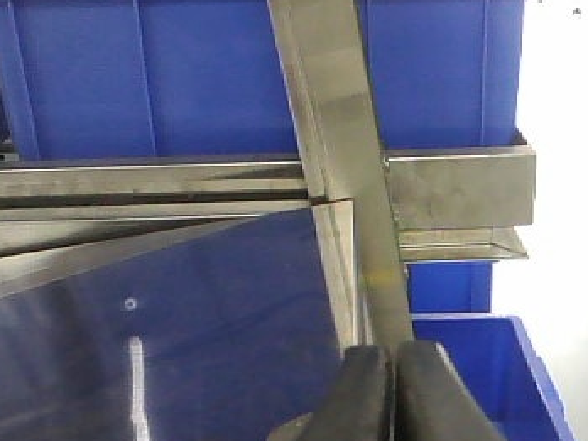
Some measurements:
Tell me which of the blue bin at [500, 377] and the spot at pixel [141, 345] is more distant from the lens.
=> blue bin at [500, 377]
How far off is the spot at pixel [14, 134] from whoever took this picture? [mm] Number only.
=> 748
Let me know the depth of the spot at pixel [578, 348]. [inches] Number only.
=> 69.2
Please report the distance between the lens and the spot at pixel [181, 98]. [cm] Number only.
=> 72.8
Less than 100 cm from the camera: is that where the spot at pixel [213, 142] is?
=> Yes.
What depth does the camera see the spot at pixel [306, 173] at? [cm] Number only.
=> 65.3
